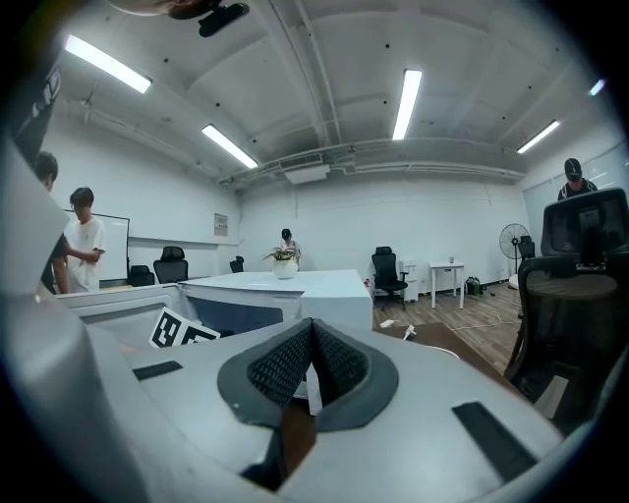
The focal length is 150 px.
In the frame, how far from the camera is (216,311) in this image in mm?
321

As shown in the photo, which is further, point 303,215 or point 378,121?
point 303,215

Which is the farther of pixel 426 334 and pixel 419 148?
pixel 419 148

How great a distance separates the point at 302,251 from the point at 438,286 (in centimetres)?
335.3

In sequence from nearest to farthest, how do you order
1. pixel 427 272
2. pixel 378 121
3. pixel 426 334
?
1. pixel 426 334
2. pixel 378 121
3. pixel 427 272

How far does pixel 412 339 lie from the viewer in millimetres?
451

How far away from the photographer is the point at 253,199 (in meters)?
4.17

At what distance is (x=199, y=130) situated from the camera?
187.0 cm

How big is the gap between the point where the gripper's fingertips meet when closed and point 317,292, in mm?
136

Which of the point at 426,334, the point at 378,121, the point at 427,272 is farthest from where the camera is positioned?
the point at 427,272

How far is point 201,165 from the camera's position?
2.45m

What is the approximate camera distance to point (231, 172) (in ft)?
10.86

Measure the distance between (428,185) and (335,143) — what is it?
2.43 metres

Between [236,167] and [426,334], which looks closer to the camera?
[426,334]

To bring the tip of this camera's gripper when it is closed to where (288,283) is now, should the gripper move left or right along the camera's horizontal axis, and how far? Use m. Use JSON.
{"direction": "left", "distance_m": 0.050}

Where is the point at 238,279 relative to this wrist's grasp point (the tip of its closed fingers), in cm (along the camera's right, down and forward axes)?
(-21.6, 3.8, 30.0)

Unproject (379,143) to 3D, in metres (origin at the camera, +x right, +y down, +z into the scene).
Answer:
(1.469, -2.340, 2.748)

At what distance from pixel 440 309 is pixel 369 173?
3.29 m

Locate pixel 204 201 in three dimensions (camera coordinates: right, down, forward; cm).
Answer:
(-267.1, -114.9, 307.4)

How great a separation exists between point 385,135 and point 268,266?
4382 mm

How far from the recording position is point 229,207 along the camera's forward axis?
388.6 cm

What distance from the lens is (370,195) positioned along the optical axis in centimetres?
326.7

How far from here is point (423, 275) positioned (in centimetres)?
287.2

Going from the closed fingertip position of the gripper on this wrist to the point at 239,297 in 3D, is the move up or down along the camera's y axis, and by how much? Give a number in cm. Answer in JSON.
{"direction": "down", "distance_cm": 4.7}

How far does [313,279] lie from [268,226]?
3.87 meters

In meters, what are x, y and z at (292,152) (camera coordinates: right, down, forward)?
(-0.522, -2.328, 3.214)

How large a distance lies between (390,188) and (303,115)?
2443 millimetres
